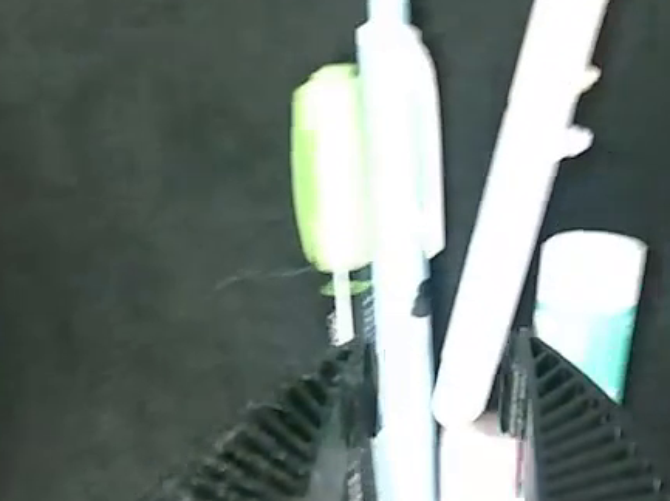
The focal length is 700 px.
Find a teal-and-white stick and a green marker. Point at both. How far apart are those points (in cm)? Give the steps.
Teal-and-white stick: at (590, 310), depth ≈ 15.0 cm
Green marker: at (325, 167), depth ≈ 14.6 cm
Difference in the image plane ≈ 6.4 cm
Depth difference = 15.0 − 14.6 = 0.4 cm
Straight-line distance = √(difference in the image plane² + depth difference²) = √(6.4² + 0.4²) = 6.4 cm
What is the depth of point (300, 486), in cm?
9.7
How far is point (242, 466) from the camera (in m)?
0.099
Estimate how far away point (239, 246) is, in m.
0.164
